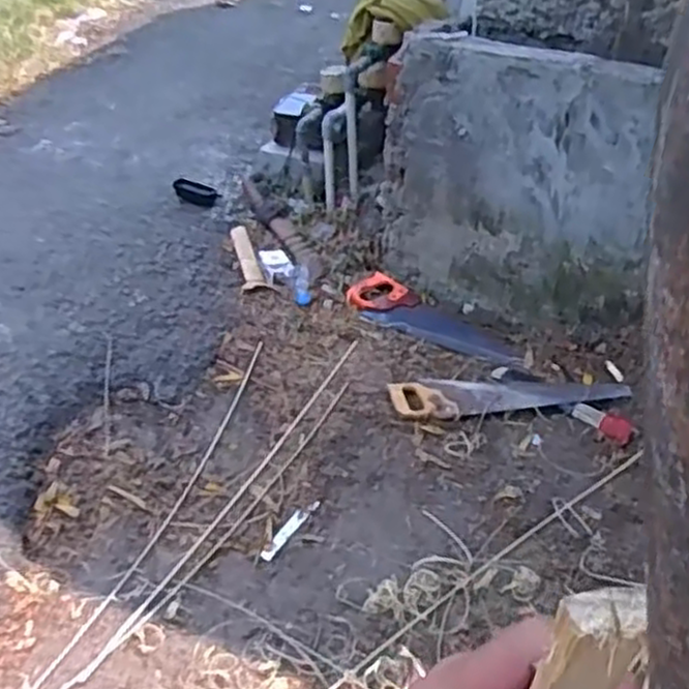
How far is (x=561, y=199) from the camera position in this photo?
5.630 feet

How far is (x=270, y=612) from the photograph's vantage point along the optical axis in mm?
1303

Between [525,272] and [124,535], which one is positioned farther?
[525,272]

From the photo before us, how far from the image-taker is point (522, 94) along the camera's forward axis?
162.3 centimetres

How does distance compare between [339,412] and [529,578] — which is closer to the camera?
[529,578]

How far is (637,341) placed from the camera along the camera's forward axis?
1753 millimetres

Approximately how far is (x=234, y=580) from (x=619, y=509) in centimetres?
72.6

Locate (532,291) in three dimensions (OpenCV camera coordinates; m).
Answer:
(0.466, -0.132, 1.885)

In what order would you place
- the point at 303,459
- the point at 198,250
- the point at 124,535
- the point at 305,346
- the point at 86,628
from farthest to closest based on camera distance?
the point at 198,250
the point at 305,346
the point at 303,459
the point at 124,535
the point at 86,628

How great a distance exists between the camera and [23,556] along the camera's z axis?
137.1 centimetres

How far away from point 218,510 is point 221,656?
0.968ft

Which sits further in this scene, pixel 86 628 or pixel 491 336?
pixel 491 336

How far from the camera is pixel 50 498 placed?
147.0 cm

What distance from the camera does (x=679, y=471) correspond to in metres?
1.50

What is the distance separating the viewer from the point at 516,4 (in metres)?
1.77

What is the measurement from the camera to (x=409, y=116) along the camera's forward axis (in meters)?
1.77

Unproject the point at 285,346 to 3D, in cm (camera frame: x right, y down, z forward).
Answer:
(-13.1, 0.3, 181.4)

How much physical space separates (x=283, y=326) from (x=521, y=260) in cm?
59.1

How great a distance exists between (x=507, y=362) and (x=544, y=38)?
0.77 metres

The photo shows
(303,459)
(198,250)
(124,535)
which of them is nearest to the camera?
(124,535)

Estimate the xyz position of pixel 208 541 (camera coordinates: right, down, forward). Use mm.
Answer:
(-234, 346, 1420)

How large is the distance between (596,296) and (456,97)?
22.38 inches

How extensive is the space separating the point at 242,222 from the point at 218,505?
2.929ft
